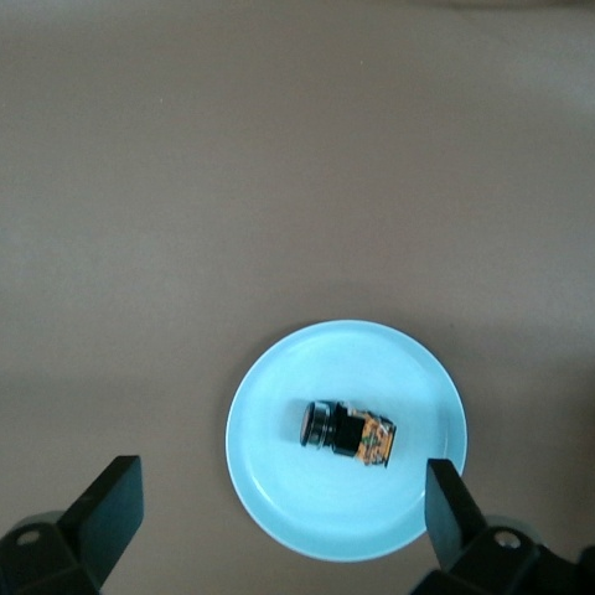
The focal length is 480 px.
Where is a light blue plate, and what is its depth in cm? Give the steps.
Pixel: (330, 507)
Edge pixels: (279, 542), (407, 335)
Size in the image = sqrt((407 - 279)**2 + (542 - 335)**2) = 243 px
True size ~ 18.7 cm
Distance = focal length * true size / size in the image = 480 * 18.7 / 243 = 36.9 cm
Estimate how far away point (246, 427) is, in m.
0.38
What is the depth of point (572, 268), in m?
0.40
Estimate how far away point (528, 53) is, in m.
0.39
